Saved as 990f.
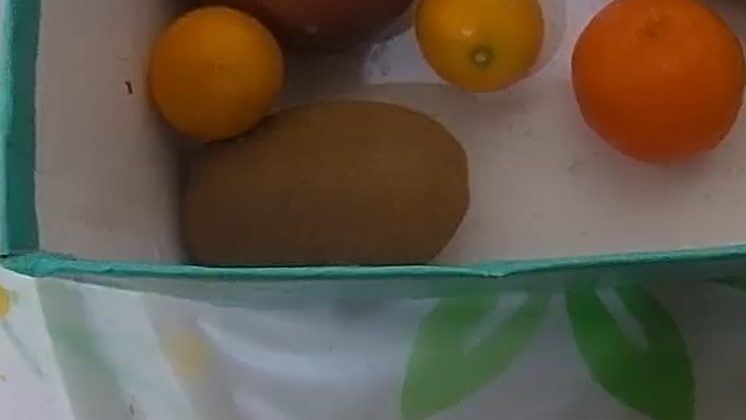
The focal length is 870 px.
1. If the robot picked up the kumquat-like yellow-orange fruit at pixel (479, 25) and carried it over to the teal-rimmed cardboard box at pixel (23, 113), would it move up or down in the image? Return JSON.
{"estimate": "down"}
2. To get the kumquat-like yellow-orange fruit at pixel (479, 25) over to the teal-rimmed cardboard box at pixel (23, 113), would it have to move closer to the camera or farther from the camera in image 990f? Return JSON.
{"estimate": "closer"}
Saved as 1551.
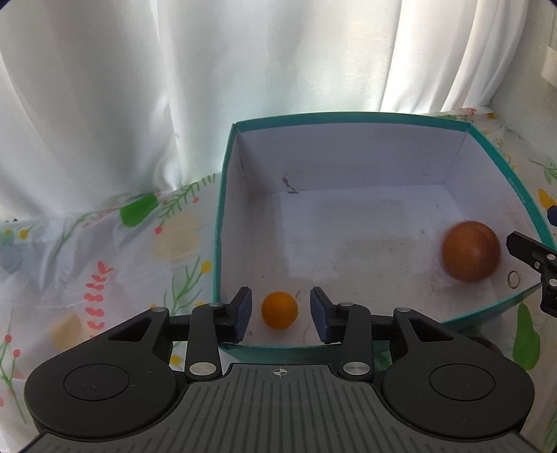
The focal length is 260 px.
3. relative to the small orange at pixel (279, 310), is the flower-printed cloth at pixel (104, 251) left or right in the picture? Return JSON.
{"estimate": "left"}
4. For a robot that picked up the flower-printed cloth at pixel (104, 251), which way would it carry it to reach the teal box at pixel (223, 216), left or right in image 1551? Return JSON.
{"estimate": "right"}
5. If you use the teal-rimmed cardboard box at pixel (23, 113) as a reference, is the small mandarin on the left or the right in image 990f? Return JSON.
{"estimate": "right"}
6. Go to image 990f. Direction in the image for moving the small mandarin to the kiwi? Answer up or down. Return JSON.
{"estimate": "down"}
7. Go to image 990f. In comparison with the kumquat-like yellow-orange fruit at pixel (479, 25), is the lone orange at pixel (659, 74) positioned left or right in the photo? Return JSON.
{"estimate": "right"}
